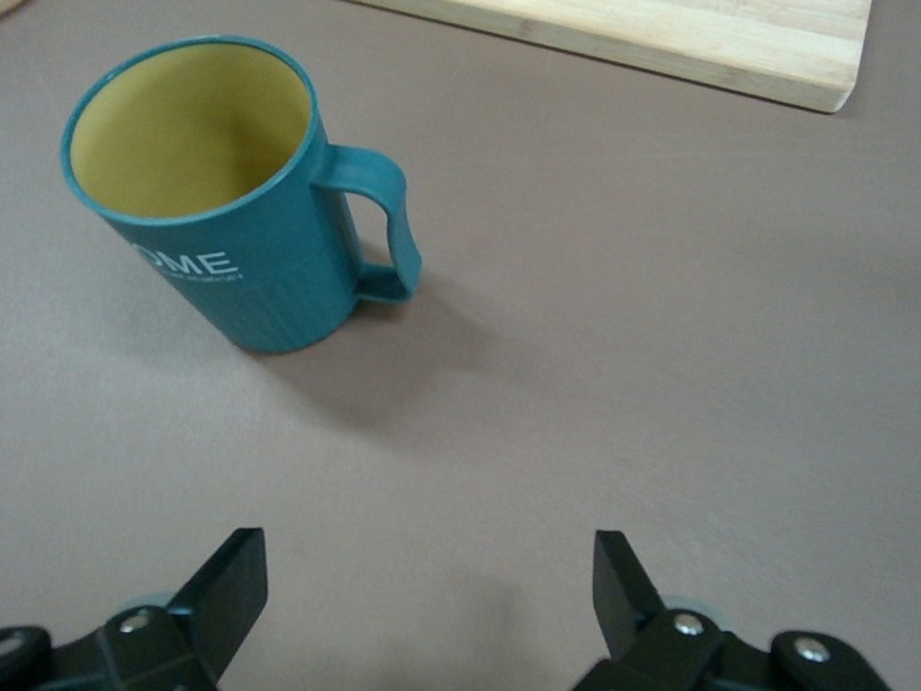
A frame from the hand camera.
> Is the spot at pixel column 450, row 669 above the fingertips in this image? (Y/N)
N
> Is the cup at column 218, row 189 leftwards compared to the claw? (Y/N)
Y
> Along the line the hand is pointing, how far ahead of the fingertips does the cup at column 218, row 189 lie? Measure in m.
0.087 m
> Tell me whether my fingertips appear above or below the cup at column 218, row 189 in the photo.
below
